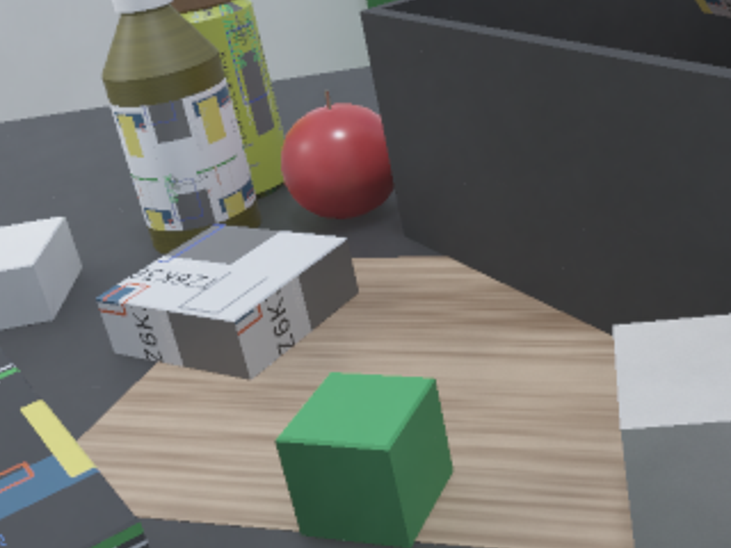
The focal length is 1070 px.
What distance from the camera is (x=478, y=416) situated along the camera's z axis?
39.9 centimetres

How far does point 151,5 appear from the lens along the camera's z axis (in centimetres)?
55.8

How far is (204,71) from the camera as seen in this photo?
1.861ft

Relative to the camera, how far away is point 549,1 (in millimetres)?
558

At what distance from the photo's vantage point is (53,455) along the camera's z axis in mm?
289

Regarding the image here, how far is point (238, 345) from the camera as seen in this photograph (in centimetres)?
45.1

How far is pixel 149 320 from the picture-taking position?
47.9cm

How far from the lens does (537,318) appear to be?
0.456 metres
